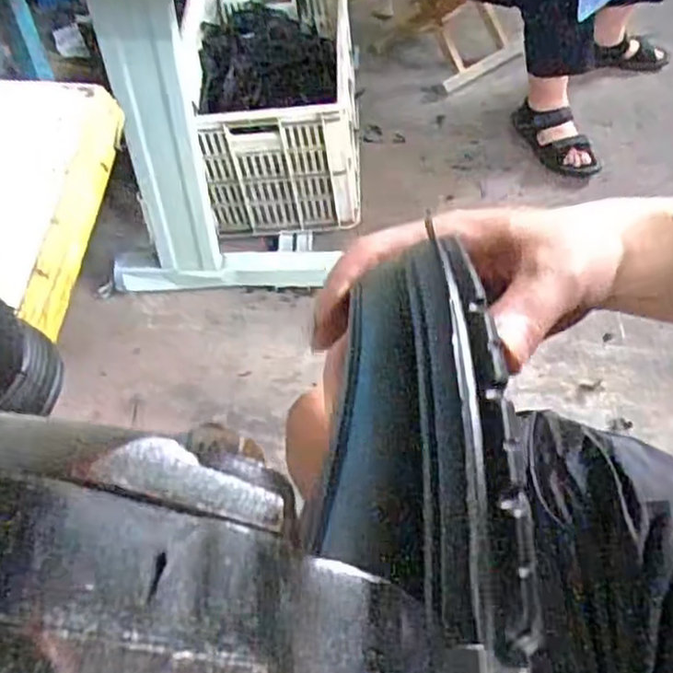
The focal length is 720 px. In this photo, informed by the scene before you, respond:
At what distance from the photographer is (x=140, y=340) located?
1.310 metres

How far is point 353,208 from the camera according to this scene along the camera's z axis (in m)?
1.493

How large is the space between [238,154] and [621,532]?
1.081 metres

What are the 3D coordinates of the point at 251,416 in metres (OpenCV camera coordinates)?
(-0.148, 0.140, 1.270)

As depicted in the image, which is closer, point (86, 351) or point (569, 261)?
point (569, 261)

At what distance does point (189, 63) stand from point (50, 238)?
128.5 centimetres

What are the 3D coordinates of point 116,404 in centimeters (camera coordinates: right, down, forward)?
(-36.7, 11.3, 121.5)

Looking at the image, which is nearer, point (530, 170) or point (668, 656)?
point (668, 656)

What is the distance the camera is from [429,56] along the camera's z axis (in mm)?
2211

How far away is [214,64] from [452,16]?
0.833 meters

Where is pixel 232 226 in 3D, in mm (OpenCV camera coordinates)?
(-218, -233, 1511)

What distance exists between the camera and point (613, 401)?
123.6 centimetres

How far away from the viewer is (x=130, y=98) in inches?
45.18

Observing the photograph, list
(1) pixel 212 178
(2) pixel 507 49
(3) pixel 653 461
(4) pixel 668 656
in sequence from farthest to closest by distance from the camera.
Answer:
(2) pixel 507 49 → (1) pixel 212 178 → (3) pixel 653 461 → (4) pixel 668 656

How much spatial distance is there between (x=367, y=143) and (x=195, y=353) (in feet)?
2.458

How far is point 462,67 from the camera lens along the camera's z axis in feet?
6.406

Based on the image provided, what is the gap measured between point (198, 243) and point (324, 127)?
0.328 metres

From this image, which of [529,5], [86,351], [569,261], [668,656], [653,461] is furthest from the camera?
[529,5]

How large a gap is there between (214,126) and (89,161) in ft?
2.563

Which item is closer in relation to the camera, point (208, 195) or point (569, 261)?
point (569, 261)

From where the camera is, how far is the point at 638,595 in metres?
0.452

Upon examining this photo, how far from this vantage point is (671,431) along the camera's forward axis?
124.2 cm

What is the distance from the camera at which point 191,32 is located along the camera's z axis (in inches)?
63.32
